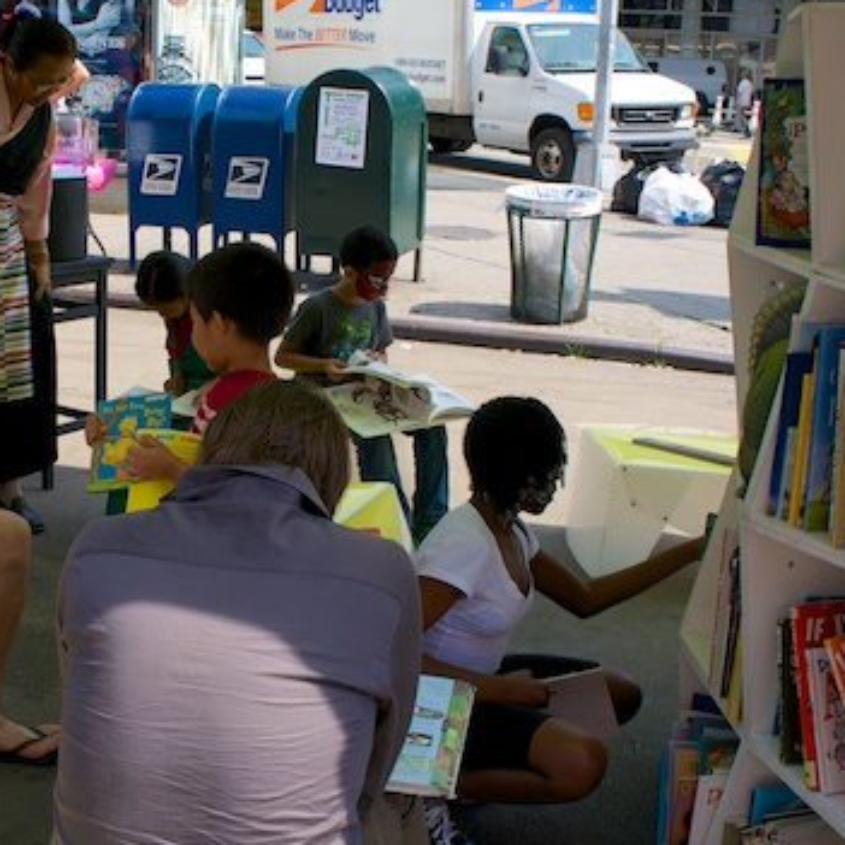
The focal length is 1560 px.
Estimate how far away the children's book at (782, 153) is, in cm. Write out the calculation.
Edges: (784, 78), (782, 248)
Actual size ≈ 35.3 cm
Size in pixels = √((784 - 782)² + (248 - 78)²) = 170 px
Distance from the camera = focal length · actual size / size in pixels = 1560 · 35.3 / 170 = 323.9 cm
